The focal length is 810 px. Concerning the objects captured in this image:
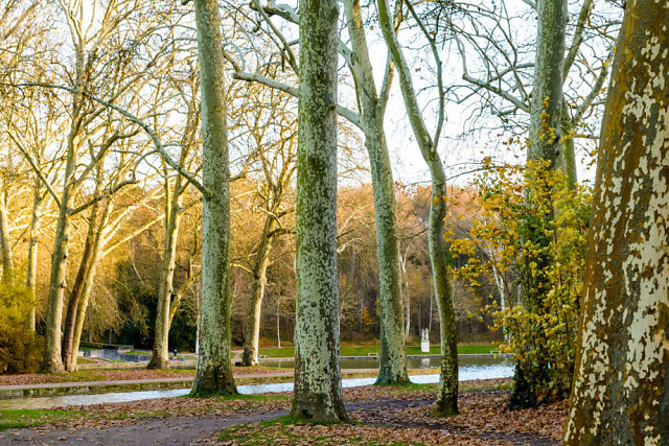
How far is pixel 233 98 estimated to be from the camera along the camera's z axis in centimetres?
2679

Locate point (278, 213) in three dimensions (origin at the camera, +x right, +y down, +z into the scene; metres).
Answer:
(-2.02, -0.33, 29.31)

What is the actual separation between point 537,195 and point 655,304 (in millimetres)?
7865

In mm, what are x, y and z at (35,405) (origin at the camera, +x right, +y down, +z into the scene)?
(-7056, 4313, 19009)

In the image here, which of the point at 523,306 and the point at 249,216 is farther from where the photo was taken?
the point at 249,216

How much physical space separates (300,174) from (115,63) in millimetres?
12212

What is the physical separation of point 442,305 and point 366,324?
45100 mm

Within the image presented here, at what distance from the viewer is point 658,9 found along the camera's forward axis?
5.39 metres

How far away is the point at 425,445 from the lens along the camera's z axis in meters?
9.95

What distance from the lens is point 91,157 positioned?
29.6 meters

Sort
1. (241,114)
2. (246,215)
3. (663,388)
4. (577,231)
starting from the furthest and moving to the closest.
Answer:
(246,215) > (241,114) > (577,231) > (663,388)

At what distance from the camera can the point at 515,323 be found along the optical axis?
1331 centimetres

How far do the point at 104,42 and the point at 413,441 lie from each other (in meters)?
21.7

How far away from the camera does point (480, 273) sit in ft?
42.8

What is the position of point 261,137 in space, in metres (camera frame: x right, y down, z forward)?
(-2.49, -2.94, 27.97)

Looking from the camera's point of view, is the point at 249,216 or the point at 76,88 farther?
the point at 249,216

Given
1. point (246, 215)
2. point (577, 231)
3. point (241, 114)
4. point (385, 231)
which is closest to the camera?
point (577, 231)

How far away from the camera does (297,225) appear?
12449mm

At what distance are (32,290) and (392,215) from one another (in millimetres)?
18160

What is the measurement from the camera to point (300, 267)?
1221 cm

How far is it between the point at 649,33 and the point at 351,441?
21.6ft

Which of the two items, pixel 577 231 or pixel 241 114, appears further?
pixel 241 114

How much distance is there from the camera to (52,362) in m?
29.1
